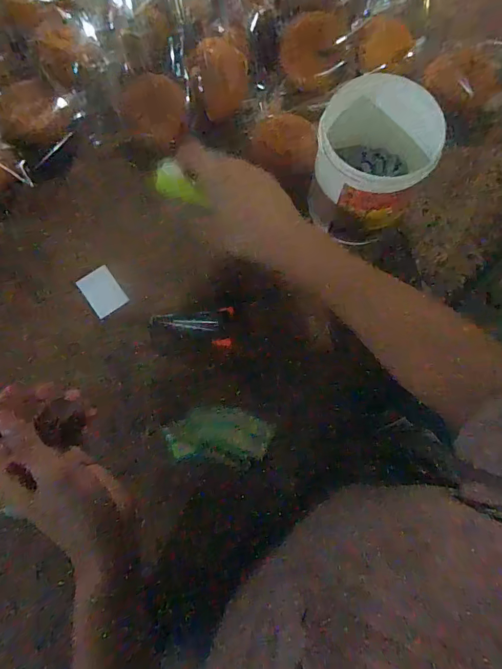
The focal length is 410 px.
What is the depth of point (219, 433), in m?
0.41
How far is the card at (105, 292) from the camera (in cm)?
45.6
